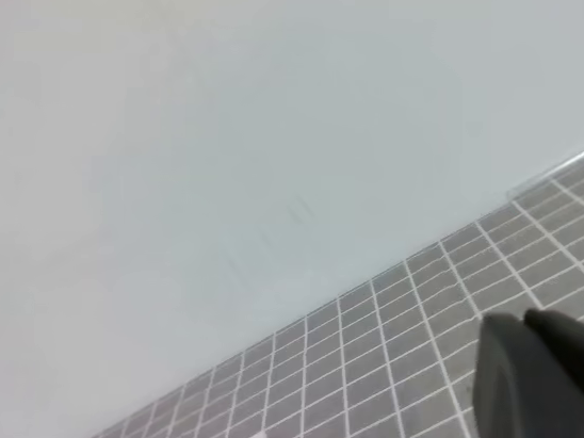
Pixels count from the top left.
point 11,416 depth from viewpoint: 0.887 m.
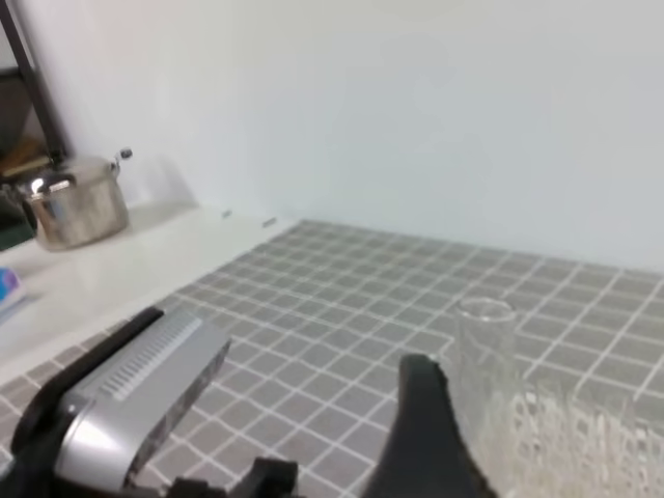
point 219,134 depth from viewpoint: 1.190 m.
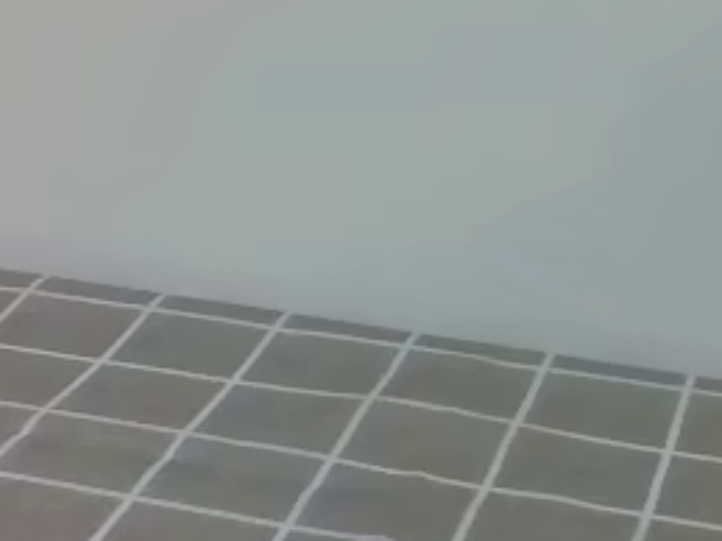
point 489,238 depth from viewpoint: 0.570 m.
